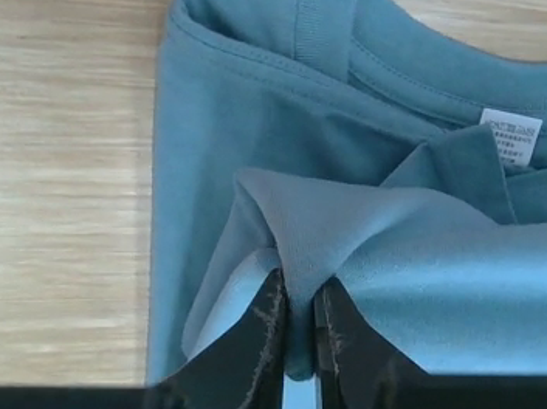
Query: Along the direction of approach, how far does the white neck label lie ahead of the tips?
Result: Ignoring sideways offset, the white neck label is ahead of the fingertips along the approach axis by 9.5 cm.
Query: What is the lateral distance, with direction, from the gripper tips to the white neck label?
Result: The off-center distance of the white neck label from the gripper centerline is 8.4 cm right.
